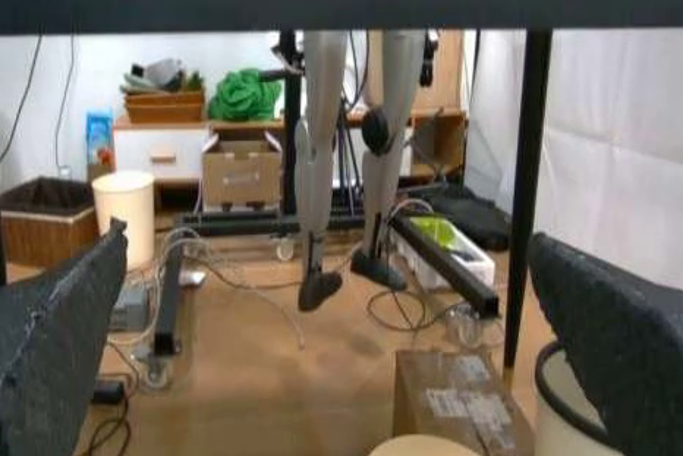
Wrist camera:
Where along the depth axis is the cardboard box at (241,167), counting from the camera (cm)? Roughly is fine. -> 215 cm
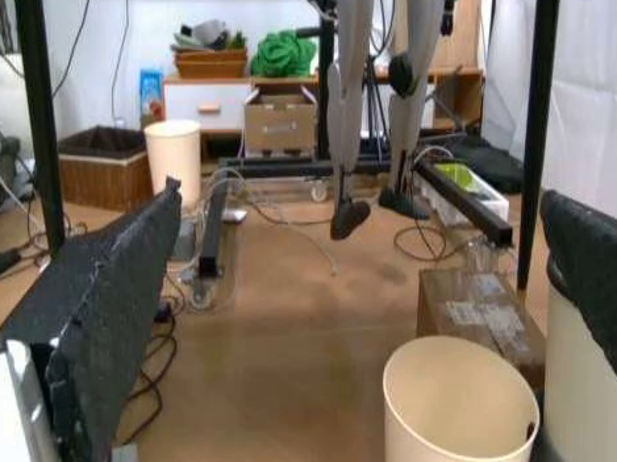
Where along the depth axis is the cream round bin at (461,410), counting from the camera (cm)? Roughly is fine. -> 74 cm
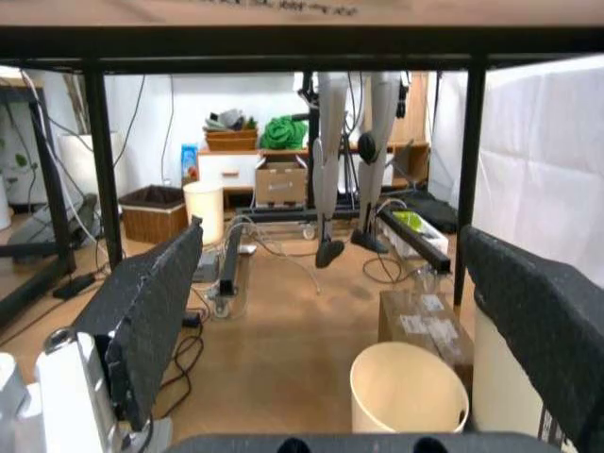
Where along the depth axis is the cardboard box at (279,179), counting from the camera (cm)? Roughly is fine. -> 212 cm
